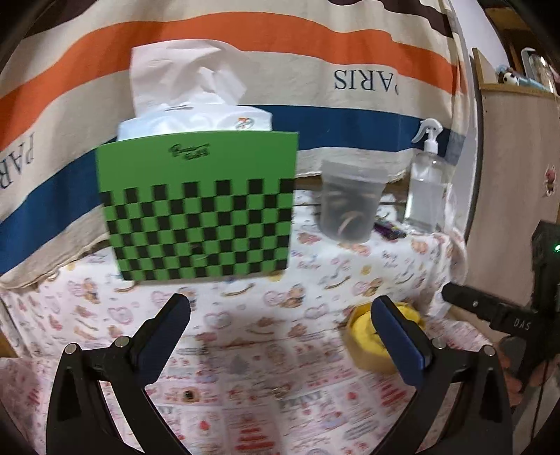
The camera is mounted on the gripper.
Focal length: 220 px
Question: Taking depth into account, what's the distance between the spot at pixel x=194, y=263 and the spot at pixel x=364, y=239?
A) 0.557 meters
B) 0.219 meters
C) 0.137 meters
D) 0.349 meters
Answer: B)

Question: Which one is closer up, the spot at pixel x=191, y=226 or the spot at pixel x=364, y=239?
A) the spot at pixel x=191, y=226
B) the spot at pixel x=364, y=239
Answer: A)

Question: How far off is the spot at pixel x=286, y=179 from whoever took this picture?
A) 0.174 meters
B) 0.288 meters
Answer: A)

Question: What is the direct line distance between the spot at pixel x=286, y=179 and the spot at pixel x=143, y=123?
A) 0.235 meters
B) 0.142 meters
Answer: B)

